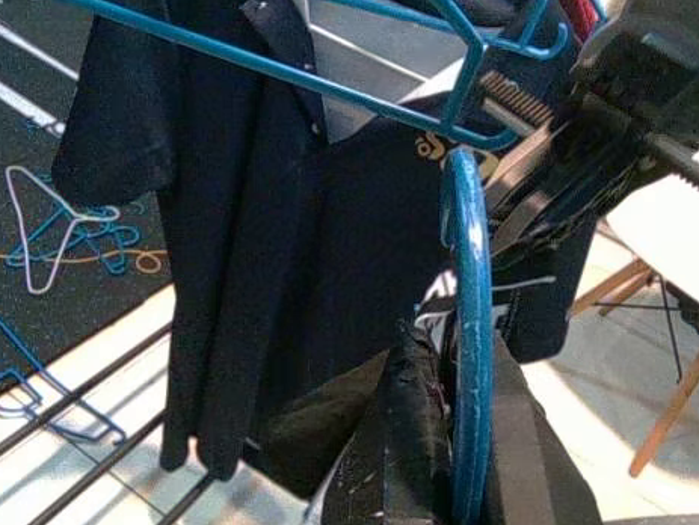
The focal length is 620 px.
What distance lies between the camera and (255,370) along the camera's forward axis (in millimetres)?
585

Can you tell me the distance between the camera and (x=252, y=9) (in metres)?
0.41

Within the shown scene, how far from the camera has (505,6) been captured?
1.331 feet

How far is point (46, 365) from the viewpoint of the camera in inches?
37.46

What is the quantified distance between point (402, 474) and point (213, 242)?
476 mm

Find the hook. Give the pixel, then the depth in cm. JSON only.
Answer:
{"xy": [468, 288], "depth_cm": 6.3}

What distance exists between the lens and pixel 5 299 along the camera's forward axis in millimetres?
1014

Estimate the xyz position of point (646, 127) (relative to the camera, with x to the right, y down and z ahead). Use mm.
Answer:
(97, -44, 199)

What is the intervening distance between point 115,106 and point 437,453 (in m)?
0.45

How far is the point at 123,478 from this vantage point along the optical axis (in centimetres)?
86.3

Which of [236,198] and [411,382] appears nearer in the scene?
[411,382]

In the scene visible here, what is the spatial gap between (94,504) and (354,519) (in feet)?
2.92

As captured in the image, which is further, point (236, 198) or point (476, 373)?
point (236, 198)

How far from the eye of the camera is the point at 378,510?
64mm

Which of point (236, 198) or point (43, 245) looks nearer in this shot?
point (236, 198)

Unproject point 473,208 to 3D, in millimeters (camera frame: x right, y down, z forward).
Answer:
(14, -6, 68)

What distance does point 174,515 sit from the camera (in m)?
0.82
